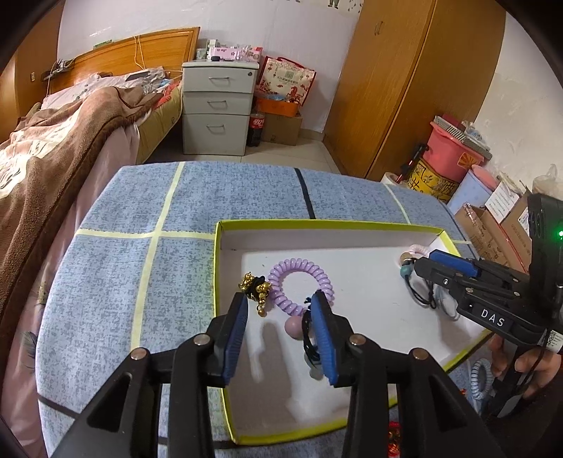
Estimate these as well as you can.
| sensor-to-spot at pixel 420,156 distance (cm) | 85.5 |
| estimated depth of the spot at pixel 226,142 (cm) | 115.4 |
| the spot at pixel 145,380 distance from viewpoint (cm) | 5.1 |
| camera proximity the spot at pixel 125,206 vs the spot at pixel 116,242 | spot at pixel 116,242 |
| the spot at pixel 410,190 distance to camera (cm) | 33.5 |
